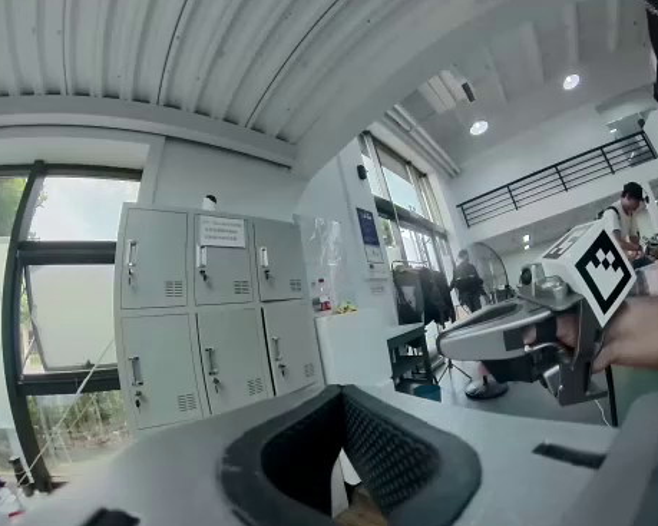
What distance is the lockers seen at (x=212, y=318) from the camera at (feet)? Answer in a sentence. I'd say 3 feet.
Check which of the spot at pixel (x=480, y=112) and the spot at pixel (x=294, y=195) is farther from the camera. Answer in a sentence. The spot at pixel (x=480, y=112) is farther.
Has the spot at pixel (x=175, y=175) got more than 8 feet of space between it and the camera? no
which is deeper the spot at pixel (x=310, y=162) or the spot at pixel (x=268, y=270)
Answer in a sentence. The spot at pixel (x=310, y=162) lies farther out.
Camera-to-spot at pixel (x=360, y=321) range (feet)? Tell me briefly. Estimated at 4 feet.
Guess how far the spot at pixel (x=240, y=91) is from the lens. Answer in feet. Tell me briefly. Around 4 feet.
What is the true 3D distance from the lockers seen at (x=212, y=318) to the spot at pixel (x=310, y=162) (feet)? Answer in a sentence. It comes to 5 feet.
